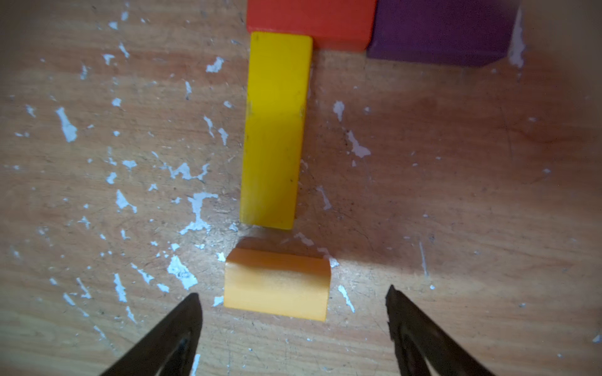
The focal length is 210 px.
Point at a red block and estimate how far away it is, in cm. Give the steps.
Location: (337, 21)
Endpoints: (246, 25), (372, 25)
Apparent span = 372 - 246 = 126 px
Real span ~ 5.8 cm
Distance from the camera = focal length * real span / apparent span = 210 * 5.8 / 126 = 9.7 cm
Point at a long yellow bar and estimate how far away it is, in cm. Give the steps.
Location: (281, 52)
Endpoints: (245, 128), (303, 133)
Apparent span = sqrt((303 - 245)**2 + (133 - 128)**2) = 58 px
Real span ~ 2.9 cm
Distance from the camera = focal length * real span / apparent span = 210 * 2.9 / 58 = 10.5 cm
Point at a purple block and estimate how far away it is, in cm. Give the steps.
Location: (444, 32)
Endpoints: (372, 33), (511, 33)
Apparent span = 511 - 372 = 139 px
Real span ~ 6.0 cm
Distance from the camera = focal length * real span / apparent span = 210 * 6.0 / 139 = 9.1 cm
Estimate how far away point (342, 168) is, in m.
0.121
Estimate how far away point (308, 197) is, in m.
0.125
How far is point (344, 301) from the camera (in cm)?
13.4
